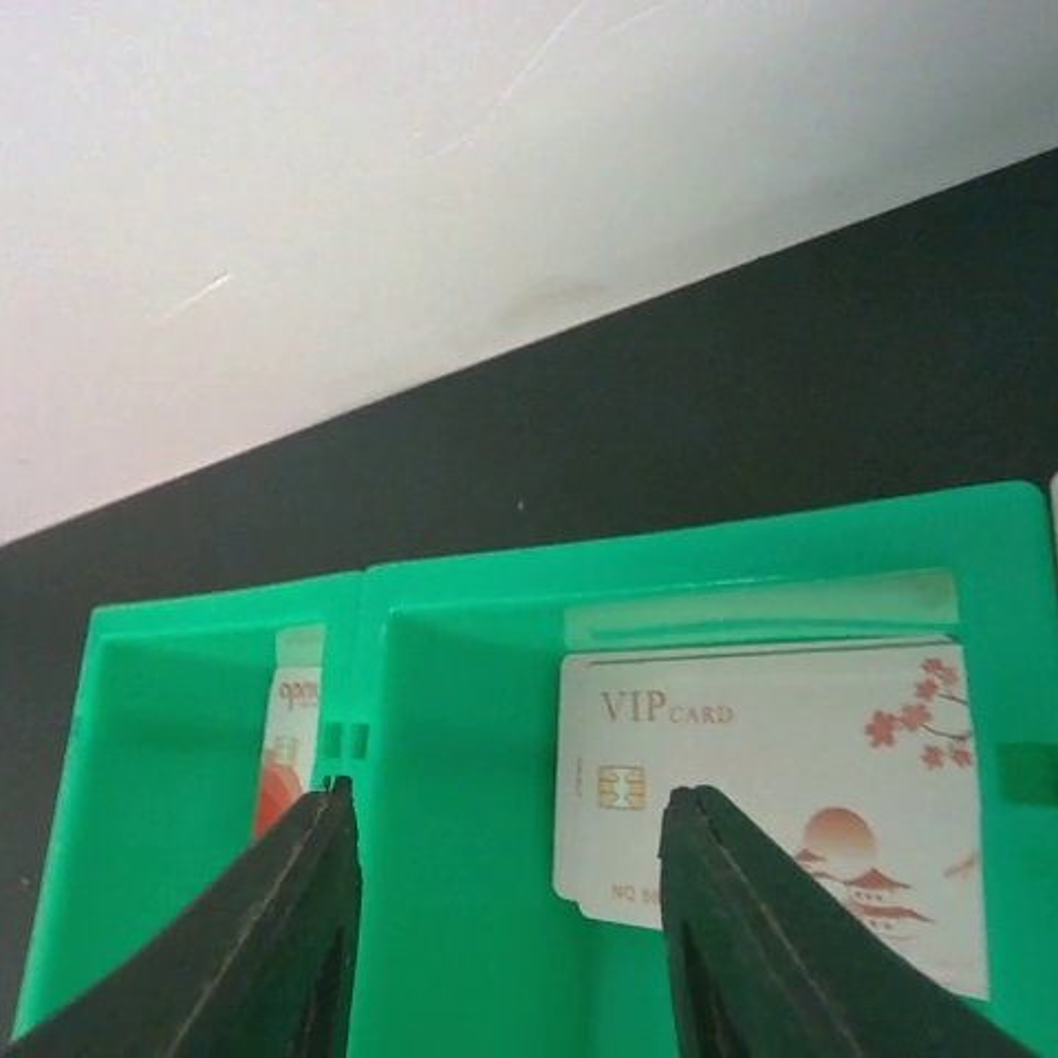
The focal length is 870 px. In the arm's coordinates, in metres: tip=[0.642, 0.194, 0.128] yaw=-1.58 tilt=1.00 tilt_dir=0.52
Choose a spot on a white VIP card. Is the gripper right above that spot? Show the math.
White VIP card: pixel (838, 743)
Where the gripper would land: (805, 843)
Gap right in the picture ≈ 0.008 m
Gap up in the picture ≈ 0.018 m
Picture right, in the arm's axes = (cos(yaw), sin(yaw)) = (cos(-1.58), sin(-1.58)) = (-0.009, -1.000)
Picture up, in the arm's axes = (-sin(yaw), cos(yaw)) = (1.000, -0.009)
Move = gap right × picture right + gap up × picture up = 0.008 × (-0.009, -1.000) + 0.018 × (1.000, -0.009) = (0.018, -0.008) m
New position = tip + move = (0.642, 0.194) + (0.018, -0.008) = (0.660, 0.186) m
Length of the move = √(0.018² + (-0.008)²) = 0.01970 m
Lined up (within 0.02 m)? 0.01970 < 0.02, so yes
